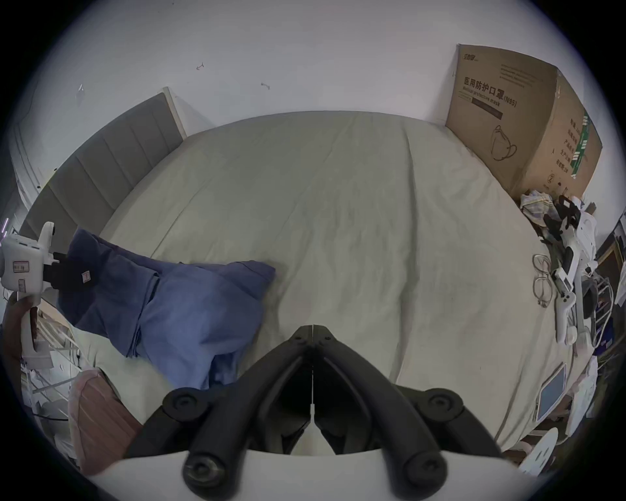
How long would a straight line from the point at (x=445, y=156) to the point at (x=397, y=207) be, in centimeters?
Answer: Looks like 36.1 cm.
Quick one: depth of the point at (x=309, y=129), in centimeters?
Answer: 55.8 cm.
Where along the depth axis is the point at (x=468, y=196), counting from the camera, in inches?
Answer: About 12.7 in from the camera.
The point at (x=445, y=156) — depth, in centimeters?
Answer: 43.2 cm, roughly.
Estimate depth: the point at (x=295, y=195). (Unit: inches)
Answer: About 13.5 in.
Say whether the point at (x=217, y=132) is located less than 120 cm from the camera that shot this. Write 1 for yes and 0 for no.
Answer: 1
